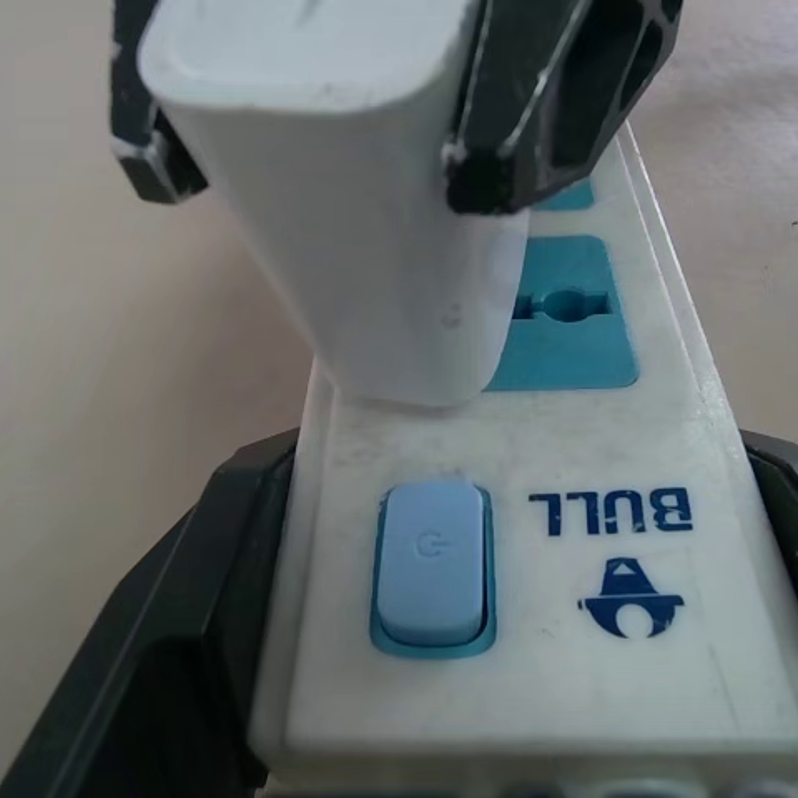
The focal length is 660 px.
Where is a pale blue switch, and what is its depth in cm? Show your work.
Pixel: (436, 567)
Edge pixels: (428, 647), (432, 481)
Span in the image = √((432 − 428)² + (647 − 481)²) = 166 px
Real span ≈ 1.9 cm
Distance = focal length × real span ÷ span in the image = 660 × 1.9 ÷ 166 = 7.6 cm
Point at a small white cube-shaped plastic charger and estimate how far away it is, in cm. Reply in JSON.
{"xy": [349, 215], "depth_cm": 5.5}
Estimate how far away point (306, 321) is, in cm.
7.2
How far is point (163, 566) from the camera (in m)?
0.070
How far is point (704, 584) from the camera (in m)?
0.071
